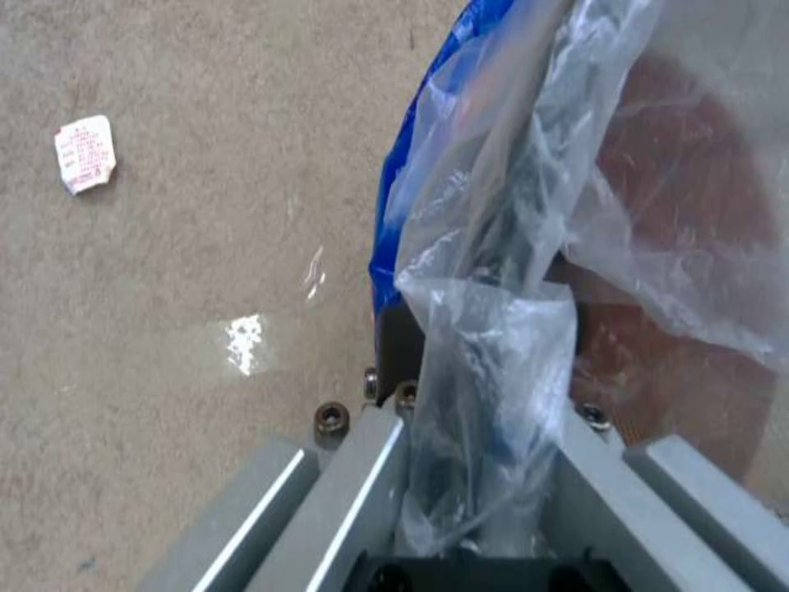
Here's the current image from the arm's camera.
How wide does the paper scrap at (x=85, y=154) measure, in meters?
0.049 m
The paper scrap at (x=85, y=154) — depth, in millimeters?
357 mm
